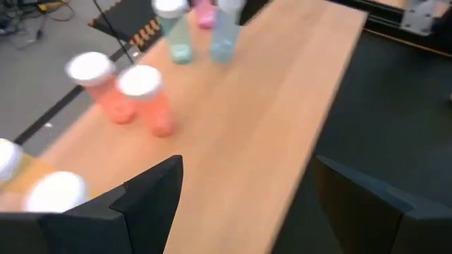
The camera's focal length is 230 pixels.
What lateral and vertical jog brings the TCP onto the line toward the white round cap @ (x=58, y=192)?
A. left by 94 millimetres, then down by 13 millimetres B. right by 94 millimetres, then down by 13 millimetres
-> A.
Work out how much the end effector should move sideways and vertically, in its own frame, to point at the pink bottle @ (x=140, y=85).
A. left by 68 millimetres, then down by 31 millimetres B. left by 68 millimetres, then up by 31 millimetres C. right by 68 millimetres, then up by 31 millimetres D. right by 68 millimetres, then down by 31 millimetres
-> B.
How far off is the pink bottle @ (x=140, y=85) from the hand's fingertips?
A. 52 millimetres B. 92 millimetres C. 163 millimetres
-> B.
